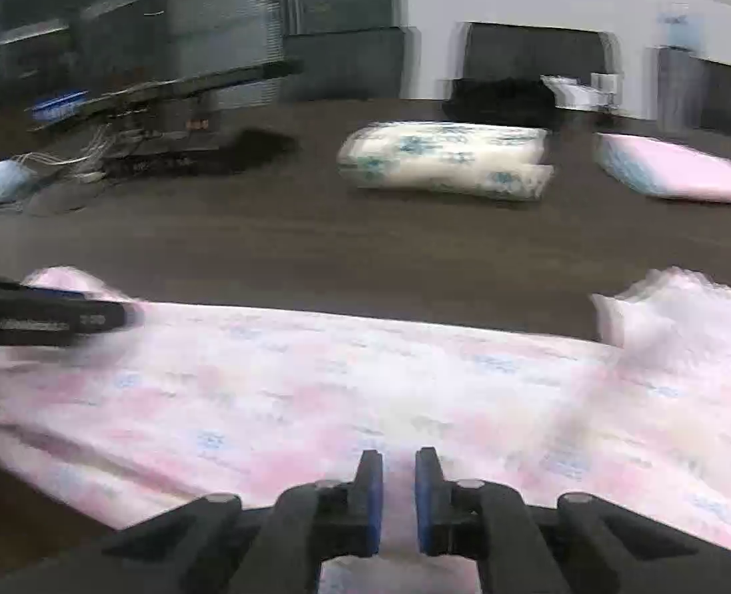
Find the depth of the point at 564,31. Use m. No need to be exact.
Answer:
1.27
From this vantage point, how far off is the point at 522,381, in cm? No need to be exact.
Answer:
19
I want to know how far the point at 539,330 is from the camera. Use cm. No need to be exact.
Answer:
25
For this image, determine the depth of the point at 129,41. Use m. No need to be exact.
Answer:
3.44
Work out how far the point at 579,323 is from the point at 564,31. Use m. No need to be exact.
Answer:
1.40
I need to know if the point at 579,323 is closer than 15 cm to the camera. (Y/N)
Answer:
N
